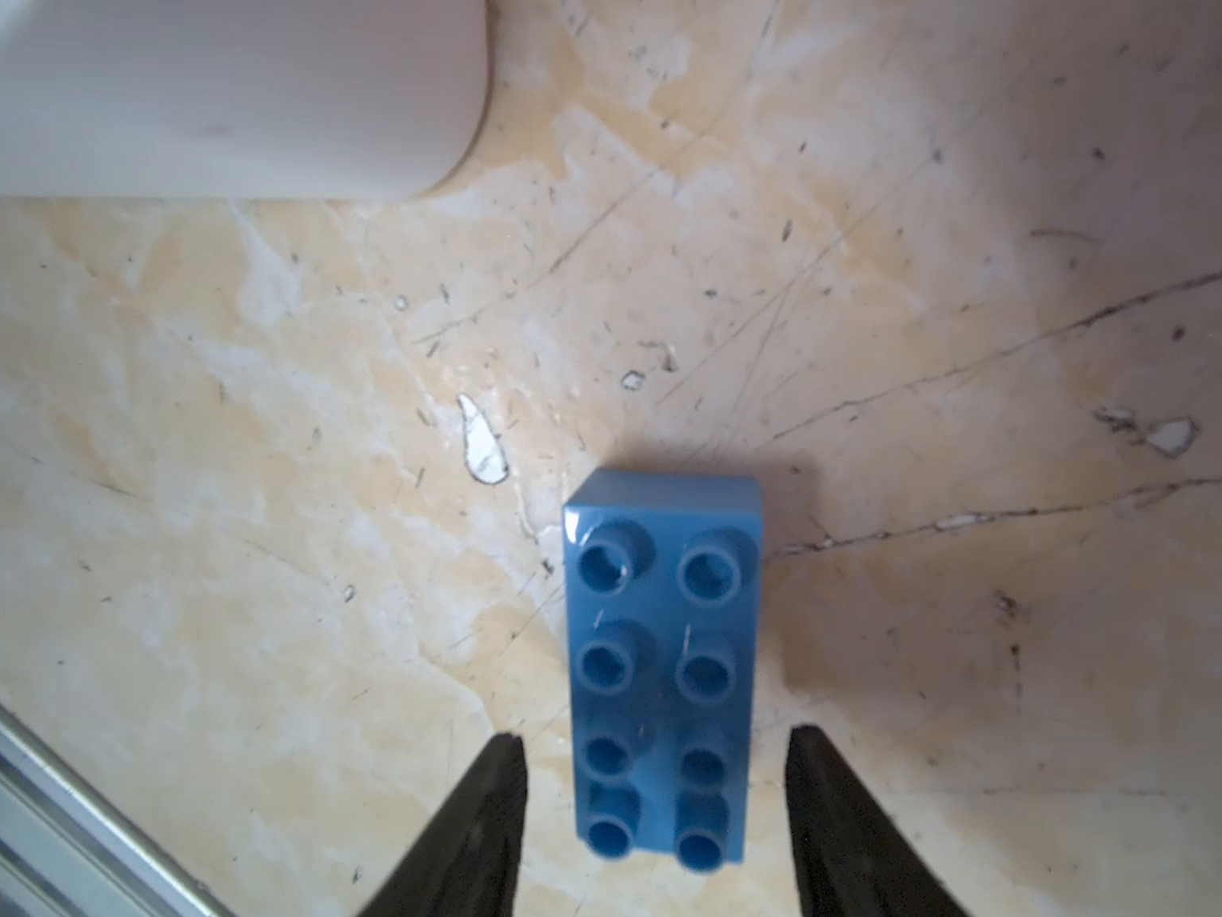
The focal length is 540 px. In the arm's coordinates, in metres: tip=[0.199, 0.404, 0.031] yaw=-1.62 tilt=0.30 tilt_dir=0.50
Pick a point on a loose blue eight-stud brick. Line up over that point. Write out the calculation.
Loose blue eight-stud brick: at (661, 666)
Where the gripper would land: (651, 780)
Error right in the picture: about 0.002 m
Error up in the picture: about 0.021 m
Picture right, in the arm's axes = (cos(yaw), sin(yaw)) = (cos(-1.62), sin(-1.62)) = (-0.049, -0.999)
Picture up, in the arm's axes = (-sin(yaw), cos(yaw)) = (0.999, -0.049)
Move = error right * picture right + error up * picture up = 0.002 * (-0.049, -0.999) + 0.021 * (0.999, -0.049) = (0.021, -0.003) m
New position = tip + move = (0.199, 0.404) + (0.021, -0.003) = (0.220, 0.401) m
Length of the move = sqrt(0.021^2 + (-0.003)^2) = 0.021 m
Lined up already (within 0.02 m)? 0.021 >= 0.02, so no
